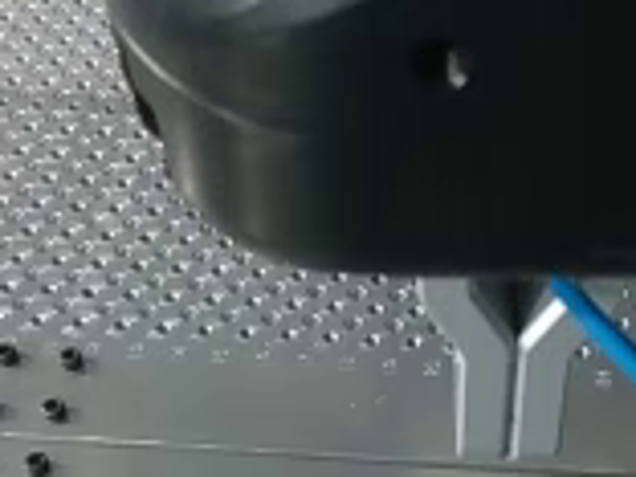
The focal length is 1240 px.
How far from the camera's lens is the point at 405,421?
0.550 metres

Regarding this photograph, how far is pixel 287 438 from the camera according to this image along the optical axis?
1.794 feet

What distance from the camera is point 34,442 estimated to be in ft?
1.807

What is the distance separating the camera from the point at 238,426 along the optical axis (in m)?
0.553

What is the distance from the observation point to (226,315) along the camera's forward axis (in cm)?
60.2

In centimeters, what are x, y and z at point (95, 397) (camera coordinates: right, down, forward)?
(-10.1, 7.2, 56.8)

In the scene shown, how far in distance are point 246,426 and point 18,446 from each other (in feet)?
0.326

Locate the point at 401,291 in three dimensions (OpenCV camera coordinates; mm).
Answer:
(41, 26, 611)

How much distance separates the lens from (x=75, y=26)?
2.554 ft

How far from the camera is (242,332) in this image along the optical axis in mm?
594

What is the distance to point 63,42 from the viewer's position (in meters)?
0.767

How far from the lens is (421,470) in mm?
531

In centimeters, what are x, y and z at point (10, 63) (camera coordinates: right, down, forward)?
(-17.7, -10.0, 75.3)
